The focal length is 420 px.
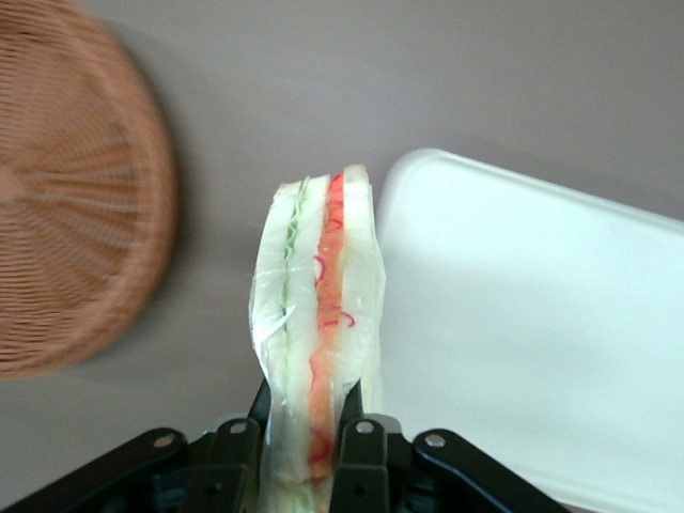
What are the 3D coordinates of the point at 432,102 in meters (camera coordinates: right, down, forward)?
(0.068, -0.124, 0.321)

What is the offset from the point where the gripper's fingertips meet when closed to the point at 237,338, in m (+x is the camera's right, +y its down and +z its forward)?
(-0.082, 0.014, 0.199)

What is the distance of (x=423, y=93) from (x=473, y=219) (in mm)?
107

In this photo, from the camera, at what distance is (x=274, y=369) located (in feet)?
0.448

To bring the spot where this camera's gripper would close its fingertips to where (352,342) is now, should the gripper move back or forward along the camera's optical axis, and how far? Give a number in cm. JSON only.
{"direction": "back", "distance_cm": 2.3}

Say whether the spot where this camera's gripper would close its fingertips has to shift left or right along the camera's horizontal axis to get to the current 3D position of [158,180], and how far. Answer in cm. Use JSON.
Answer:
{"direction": "left", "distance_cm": 11.5}

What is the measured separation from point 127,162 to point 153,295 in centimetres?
11.2

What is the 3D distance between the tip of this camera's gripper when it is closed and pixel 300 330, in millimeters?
36

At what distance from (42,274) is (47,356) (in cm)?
7.3

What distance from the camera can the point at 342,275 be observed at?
0.154 m

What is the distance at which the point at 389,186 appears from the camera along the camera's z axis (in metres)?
0.332

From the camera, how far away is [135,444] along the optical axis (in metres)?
0.107

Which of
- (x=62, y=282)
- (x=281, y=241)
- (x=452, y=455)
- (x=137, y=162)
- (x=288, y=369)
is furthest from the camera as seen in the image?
(x=62, y=282)

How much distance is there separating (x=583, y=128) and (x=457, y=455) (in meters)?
0.311

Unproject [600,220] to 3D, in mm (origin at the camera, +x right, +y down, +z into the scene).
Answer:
(207, -34, 334)

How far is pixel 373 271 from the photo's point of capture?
0.157 meters

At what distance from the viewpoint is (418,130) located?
32.6 centimetres

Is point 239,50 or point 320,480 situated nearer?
point 320,480

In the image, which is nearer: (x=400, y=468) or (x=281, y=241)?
(x=400, y=468)

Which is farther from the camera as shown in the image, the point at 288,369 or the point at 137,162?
the point at 137,162

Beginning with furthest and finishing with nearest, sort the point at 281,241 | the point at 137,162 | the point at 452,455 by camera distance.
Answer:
the point at 137,162
the point at 281,241
the point at 452,455

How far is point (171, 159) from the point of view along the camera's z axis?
0.332 meters

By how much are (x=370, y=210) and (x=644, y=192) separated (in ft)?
0.917

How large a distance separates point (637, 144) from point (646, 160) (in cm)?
1.5

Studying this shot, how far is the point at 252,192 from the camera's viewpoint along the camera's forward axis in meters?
0.337

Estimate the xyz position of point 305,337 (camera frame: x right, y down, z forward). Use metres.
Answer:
(-0.014, 0.025, 0.141)

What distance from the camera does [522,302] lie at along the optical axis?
13.69 inches
